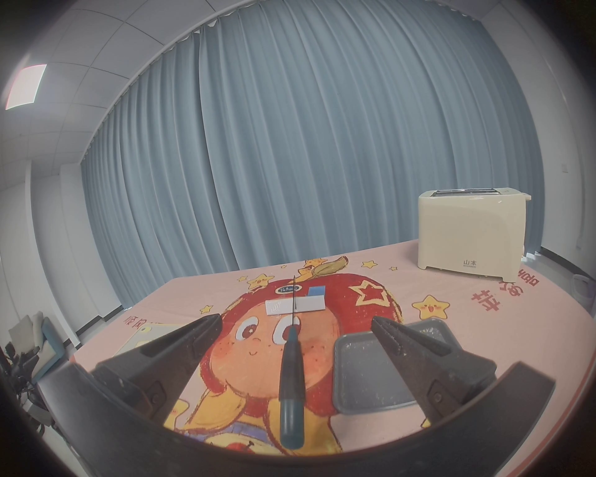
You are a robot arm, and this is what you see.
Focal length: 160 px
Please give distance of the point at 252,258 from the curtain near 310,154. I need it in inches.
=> 30.5 inches
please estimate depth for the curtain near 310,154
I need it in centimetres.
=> 86.4 centimetres
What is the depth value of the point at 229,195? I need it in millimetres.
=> 991 millimetres
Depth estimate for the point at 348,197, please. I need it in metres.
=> 0.891 metres
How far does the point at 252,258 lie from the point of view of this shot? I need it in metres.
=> 1.110 metres
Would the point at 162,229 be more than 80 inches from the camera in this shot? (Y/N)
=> N
